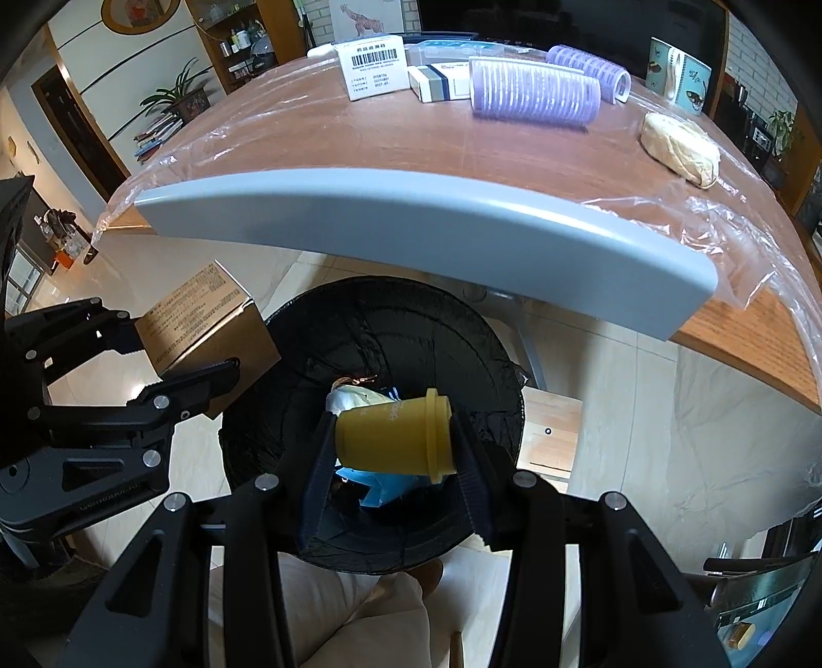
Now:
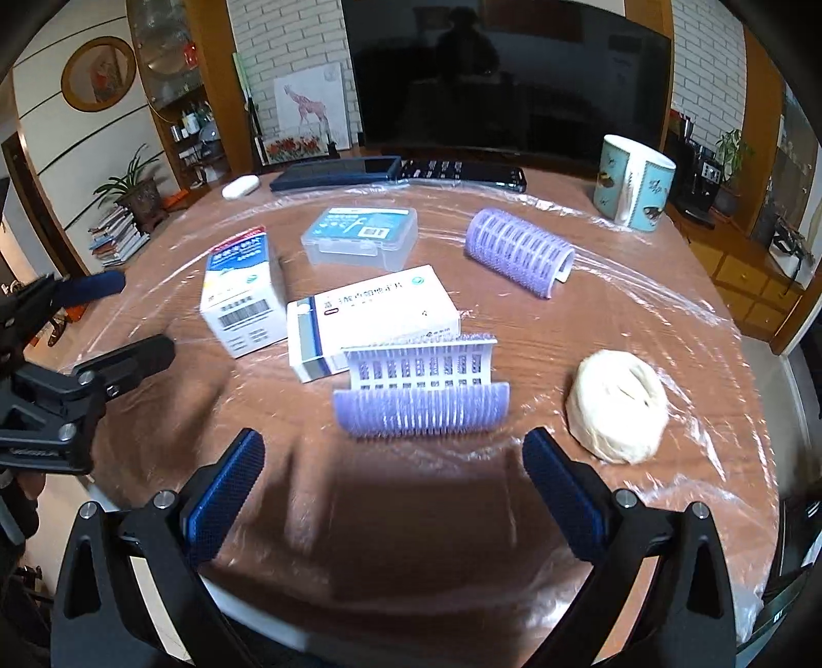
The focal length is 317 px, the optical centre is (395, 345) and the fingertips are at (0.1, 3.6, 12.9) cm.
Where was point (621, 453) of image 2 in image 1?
[692, 160]
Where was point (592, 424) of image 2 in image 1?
[665, 132]
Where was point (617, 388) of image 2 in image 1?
[679, 126]
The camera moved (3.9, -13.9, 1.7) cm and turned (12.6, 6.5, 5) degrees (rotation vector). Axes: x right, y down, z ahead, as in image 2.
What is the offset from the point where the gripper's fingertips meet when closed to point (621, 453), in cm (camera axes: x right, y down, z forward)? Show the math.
In image 1: (692, 160)
Lens distortion: too large to triangulate
Depth by eye: about 11.0 cm
Right of the camera: about 10.2 cm
Down from the camera: about 4.9 cm
From the fingertips = (right, down, depth) - fingertips = (10.2, 4.9, 11.0) - (0.1, 3.6, 12.9) = (10.1, 1.3, -1.9) cm
Between the fingers? no
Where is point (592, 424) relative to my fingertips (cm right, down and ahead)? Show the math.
In image 1: (665, 132)
Lens distortion: too large to triangulate
Depth by eye: about 11.7 cm
Right of the camera: about 8.7 cm
Down from the camera: about 3.5 cm
From the fingertips = (right, down, depth) - fingertips = (8.7, 3.5, 11.7) - (0.1, 3.6, 12.9) = (8.6, -0.1, -1.2) cm
Between the fingers? no
